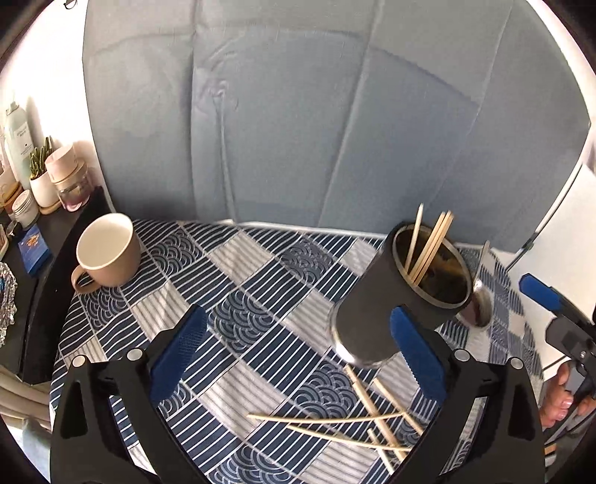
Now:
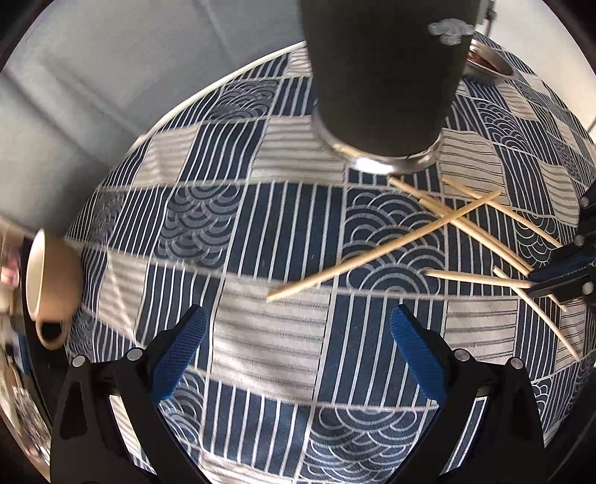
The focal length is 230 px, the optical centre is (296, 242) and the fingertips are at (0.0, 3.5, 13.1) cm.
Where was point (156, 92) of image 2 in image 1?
[263, 208]
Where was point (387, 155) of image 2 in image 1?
[353, 352]
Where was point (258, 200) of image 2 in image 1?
[278, 335]
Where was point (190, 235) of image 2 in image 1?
[232, 325]
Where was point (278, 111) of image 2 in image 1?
[319, 287]
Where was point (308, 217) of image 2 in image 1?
[296, 361]
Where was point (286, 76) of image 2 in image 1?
[339, 260]
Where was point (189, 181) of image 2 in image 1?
[247, 292]
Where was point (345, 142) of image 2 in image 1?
[337, 330]
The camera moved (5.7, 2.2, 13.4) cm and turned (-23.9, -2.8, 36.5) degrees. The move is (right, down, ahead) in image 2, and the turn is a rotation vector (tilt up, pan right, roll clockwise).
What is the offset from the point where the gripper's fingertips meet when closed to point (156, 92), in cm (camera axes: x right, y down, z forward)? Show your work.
In image 1: (263, 208)
Lens distortion: too large to triangulate
Estimated depth ≈ 18.4 cm
Right of the camera ≈ -16.1 cm
Down from the camera ≈ -17.2 cm
From the fingertips = (right, down, depth) - fingertips = (-16.1, -17.2, 18.4) - (0.0, 3.5, 13.1) = (-16.1, -20.7, 5.3) cm
Would the fingertips close on that exact spot? no
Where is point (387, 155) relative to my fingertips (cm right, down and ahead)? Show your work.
In image 1: (353, 352)
Lens distortion: too large to triangulate
Estimated depth ≈ 14.5 cm
Right of the camera ≈ 6.4 cm
Down from the camera ≈ -6.1 cm
From the fingertips = (right, down, depth) - fingertips = (6.4, -6.1, 14.5) - (0.0, 3.5, 13.1) = (6.4, -9.6, 1.4) cm
Would the fingertips close on that exact spot? no
